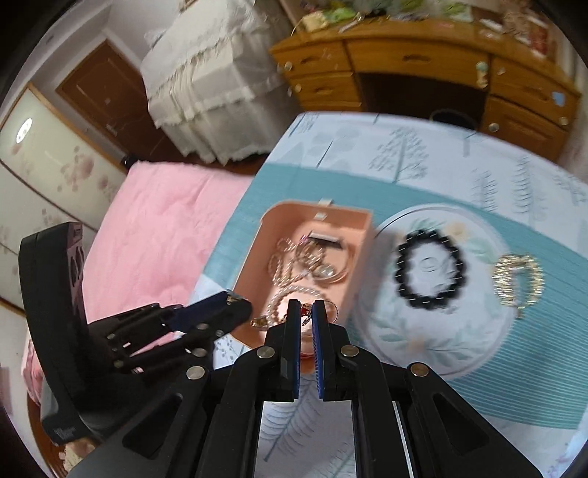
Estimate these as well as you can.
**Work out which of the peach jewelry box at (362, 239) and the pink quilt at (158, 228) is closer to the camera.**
peach jewelry box

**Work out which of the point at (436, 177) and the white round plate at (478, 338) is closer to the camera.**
white round plate at (478, 338)

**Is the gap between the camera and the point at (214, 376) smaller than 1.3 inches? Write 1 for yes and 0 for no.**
0

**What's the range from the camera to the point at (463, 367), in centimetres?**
18.4

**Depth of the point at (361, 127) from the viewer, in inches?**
15.1

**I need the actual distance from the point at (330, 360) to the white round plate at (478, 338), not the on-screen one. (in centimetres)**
23.2

